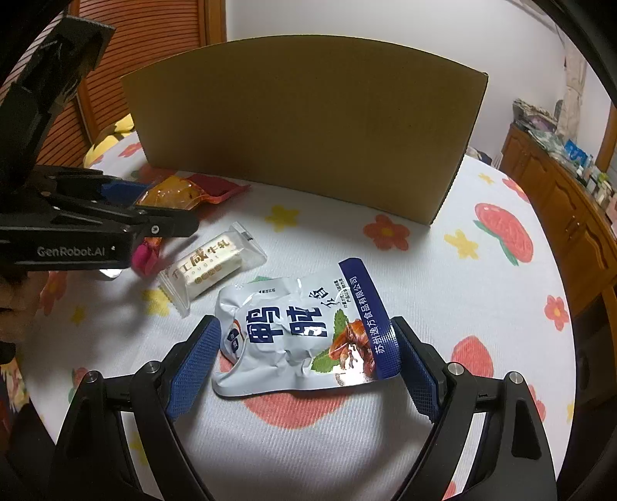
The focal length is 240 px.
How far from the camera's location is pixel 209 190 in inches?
7.39

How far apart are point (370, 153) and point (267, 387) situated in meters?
0.145

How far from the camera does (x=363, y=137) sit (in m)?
0.132

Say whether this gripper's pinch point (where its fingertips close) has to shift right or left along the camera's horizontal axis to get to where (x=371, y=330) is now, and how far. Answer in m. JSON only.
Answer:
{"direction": "right", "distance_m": 0.030}

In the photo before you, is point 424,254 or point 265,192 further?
point 265,192

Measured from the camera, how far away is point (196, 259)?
0.416 ft

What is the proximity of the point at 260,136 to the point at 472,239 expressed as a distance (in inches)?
7.29

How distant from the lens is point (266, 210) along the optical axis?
6.86 inches

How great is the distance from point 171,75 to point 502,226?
1.060 feet

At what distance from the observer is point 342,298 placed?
0.115 m

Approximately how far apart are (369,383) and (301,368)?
3.6 centimetres

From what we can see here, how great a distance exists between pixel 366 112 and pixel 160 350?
0.178 metres

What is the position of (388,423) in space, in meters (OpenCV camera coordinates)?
(0.040, 0.079, 0.086)

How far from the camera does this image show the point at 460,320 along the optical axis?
0.383 ft

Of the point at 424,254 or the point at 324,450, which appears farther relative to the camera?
the point at 424,254

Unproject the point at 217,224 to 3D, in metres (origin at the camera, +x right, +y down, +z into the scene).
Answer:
(-0.062, -0.022, 0.165)

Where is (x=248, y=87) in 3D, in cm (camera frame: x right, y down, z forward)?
(-3.6, -11.1, 12.6)

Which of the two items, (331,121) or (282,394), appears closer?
(282,394)

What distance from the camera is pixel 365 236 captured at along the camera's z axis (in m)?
0.158

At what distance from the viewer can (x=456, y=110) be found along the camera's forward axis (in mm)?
92

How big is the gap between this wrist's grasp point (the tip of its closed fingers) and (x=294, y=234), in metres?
0.059

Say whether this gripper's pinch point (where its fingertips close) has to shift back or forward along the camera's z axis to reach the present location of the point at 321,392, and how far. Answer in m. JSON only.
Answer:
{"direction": "back", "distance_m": 0.032}

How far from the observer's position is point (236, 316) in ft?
0.348

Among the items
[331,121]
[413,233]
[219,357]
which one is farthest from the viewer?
[413,233]

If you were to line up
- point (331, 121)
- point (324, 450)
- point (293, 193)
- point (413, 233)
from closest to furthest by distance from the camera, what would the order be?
point (324, 450) < point (331, 121) < point (413, 233) < point (293, 193)

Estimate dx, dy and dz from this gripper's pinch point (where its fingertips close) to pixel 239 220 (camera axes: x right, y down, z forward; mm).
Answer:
(-47, -62, 39)

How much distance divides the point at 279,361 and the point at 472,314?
0.392ft
